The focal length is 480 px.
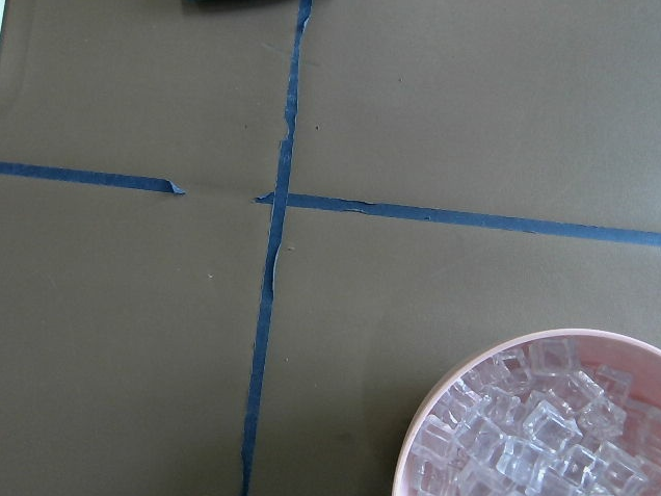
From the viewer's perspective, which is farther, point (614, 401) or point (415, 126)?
point (415, 126)

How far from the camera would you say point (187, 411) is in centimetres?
36.4

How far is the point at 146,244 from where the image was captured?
1.218ft

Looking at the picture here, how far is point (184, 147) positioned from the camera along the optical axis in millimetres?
375

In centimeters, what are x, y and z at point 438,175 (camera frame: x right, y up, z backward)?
(8.3, 5.6, -36.9)

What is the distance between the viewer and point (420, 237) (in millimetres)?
367

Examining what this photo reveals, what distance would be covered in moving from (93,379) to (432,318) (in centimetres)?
26.2

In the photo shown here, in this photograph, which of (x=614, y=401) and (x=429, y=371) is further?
(x=429, y=371)

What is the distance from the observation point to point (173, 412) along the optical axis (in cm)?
36.4

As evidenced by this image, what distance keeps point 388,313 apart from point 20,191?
301 millimetres

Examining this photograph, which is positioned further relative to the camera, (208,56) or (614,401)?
(208,56)

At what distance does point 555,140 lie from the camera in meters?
0.368

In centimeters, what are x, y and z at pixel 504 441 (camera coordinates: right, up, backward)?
(11.0, -12.2, -30.4)

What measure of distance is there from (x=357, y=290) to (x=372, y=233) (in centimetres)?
4.5

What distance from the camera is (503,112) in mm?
370

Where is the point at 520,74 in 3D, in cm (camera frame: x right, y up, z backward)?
(14.7, 13.5, -37.1)

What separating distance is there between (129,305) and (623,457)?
0.355 metres

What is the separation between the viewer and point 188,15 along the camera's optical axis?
0.381m

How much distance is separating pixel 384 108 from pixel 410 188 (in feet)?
0.215

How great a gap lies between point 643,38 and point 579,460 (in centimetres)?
31.6

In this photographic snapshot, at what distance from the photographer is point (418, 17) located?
0.376m
